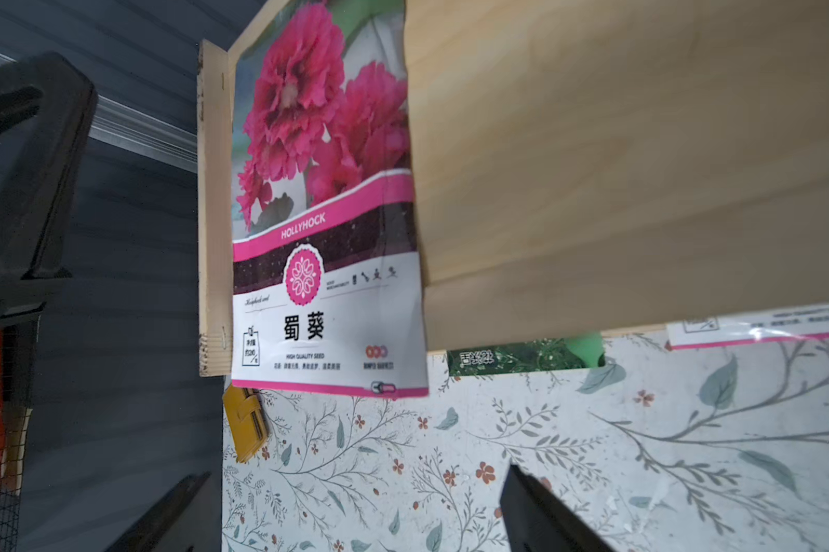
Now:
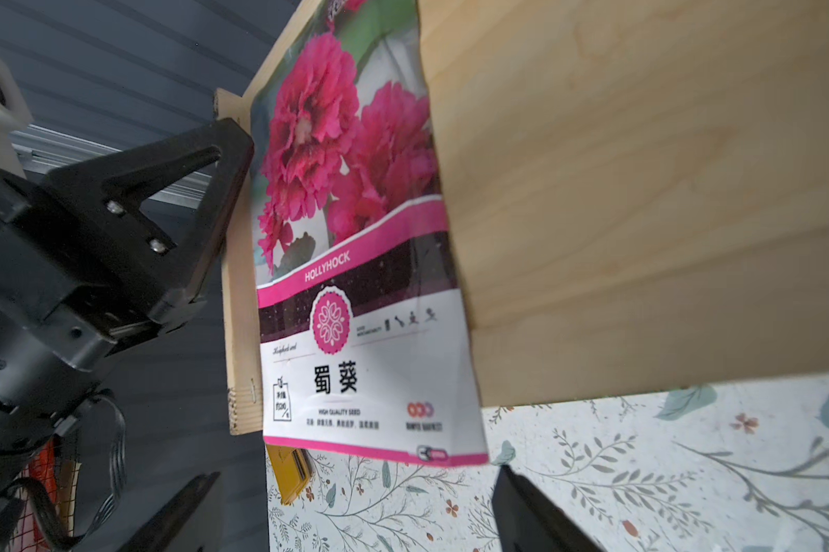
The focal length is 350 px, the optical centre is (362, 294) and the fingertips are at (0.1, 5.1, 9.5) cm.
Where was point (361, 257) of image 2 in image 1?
[336, 219]
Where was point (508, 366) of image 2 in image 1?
[452, 316]
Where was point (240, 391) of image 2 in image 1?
[212, 337]
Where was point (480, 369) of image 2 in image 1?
[428, 319]
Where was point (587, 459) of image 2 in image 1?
[518, 425]
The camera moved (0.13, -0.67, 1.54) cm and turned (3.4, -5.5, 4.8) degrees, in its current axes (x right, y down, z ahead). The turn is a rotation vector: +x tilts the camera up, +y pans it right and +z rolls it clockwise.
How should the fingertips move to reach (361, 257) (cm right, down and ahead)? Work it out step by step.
Same point in image 1: (336, 219)
Lens distortion: small, but non-square pixels can throw off triangulation
Depth ≈ 12.3 cm
Right of the camera = (x − centre x) × depth / focal length = (361 − 362) × 12.3 / 350 = 0.0 cm
Down from the camera = (y − centre y) × depth / focal length = (257 − 294) × 12.3 / 350 = -1.3 cm
From the fingertips = (right, down, depth) − fingertips = (0.0, -1.3, 12.3) − (0.1, 5.1, 9.5) = (-0.1, -6.4, 2.8) cm
Between the fingers? no
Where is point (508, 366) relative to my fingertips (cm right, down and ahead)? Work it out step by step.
Same point in image 1: (452, 316)
Lens distortion: small
Without the rotation = (452, 316) rotated by (-3.4, 5.5, -4.8) degrees = (492, 329)
Disparity in y = 329 − 366 = -37 px
Pixels from centre = 329 − 294 = 35 px
Depth = (focal length × move down − pixels from centre × move ahead) / disparity = (350 × (-0.67) − 35 × 1.54) / (-37) = (-234.5 − 53.9) / (-37) = -288.4 / (-37) = 7.8 cm
Right of the camera = (x − centre x) × depth / focal length = (508 − 362) × 7.8 / 350 = 3.3 cm
Down from the camera = (y − centre y) × depth / focal length = (366 − 294) × 7.8 / 350 = 1.6 cm
From the fingertips = (right, down, depth) − fingertips = (3.3, 1.6, 7.8) − (0.1, 5.1, 9.5) = (3.2, -3.5, -1.7) cm
Between the fingers? no
